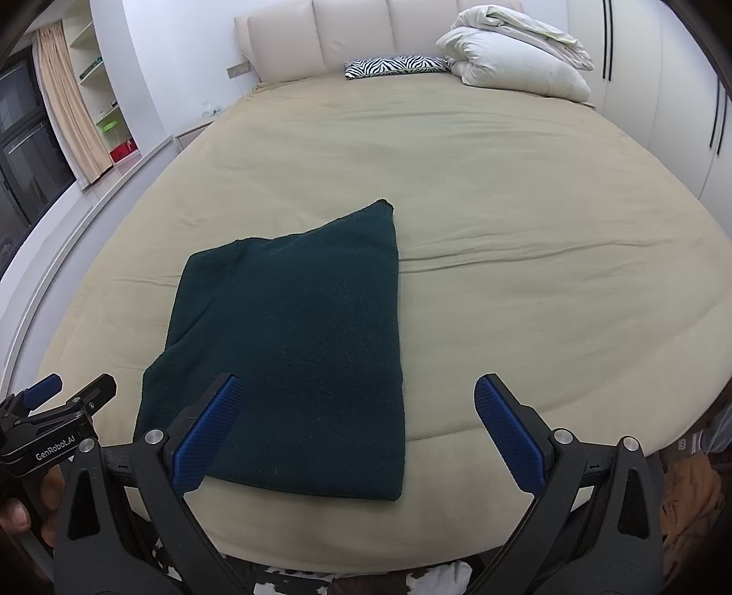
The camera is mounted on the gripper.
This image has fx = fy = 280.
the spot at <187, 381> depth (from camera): 32.4 centimeters
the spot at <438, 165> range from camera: 64.4 centimeters
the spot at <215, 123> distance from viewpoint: 145.7 centimeters
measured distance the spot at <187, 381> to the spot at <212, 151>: 112.4 centimeters
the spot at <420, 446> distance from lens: 28.3 centimeters
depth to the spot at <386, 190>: 59.2 centimeters
